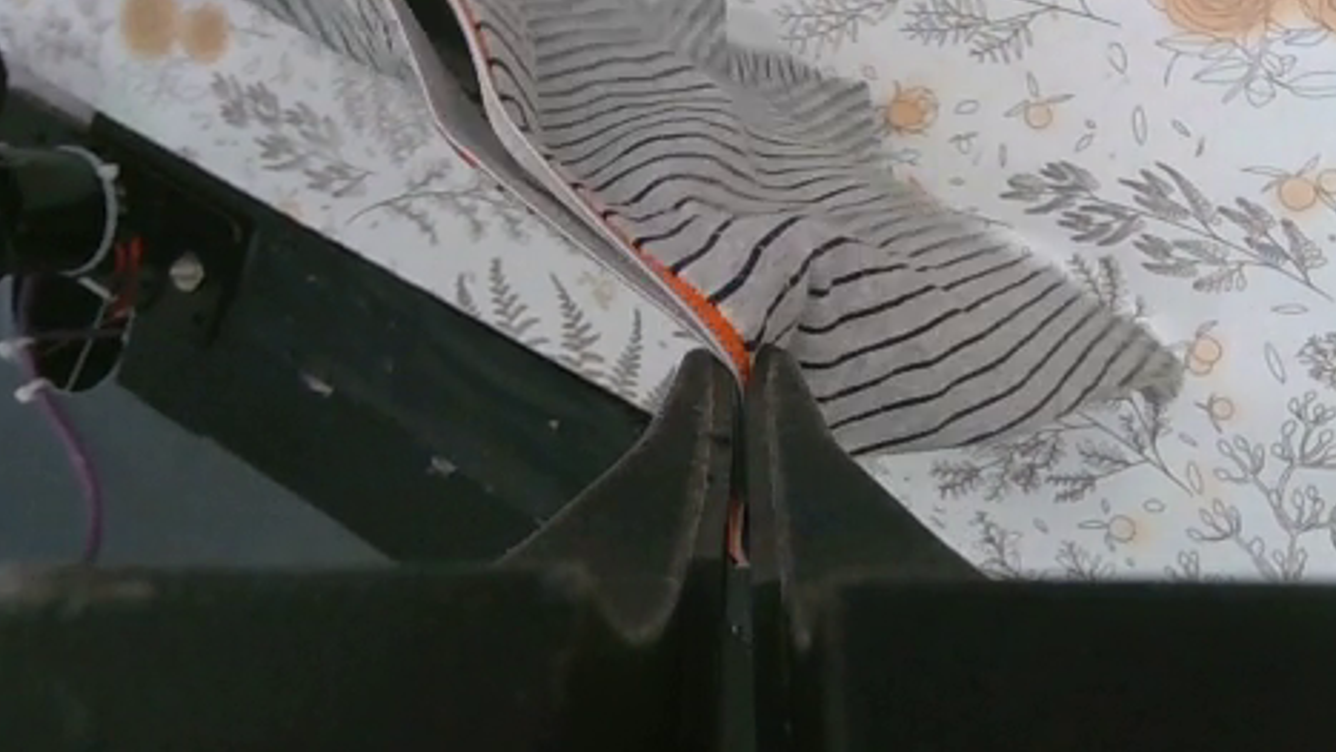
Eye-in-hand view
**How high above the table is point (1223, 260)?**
It's 0.000 meters up.

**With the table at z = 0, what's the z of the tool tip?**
The tips are 0.273 meters up.

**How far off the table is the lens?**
The camera is at 0.410 meters.

